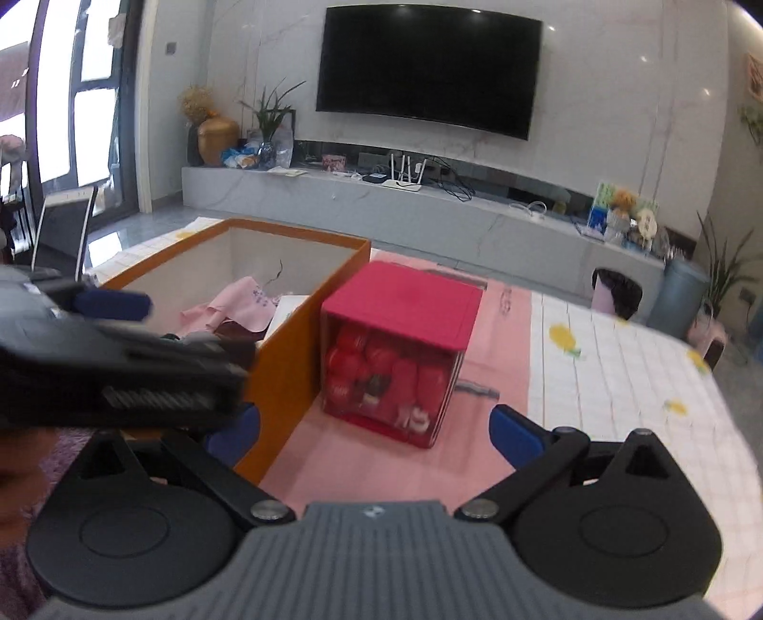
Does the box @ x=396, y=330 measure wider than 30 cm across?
nope
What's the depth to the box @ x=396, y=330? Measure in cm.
approx. 26 cm
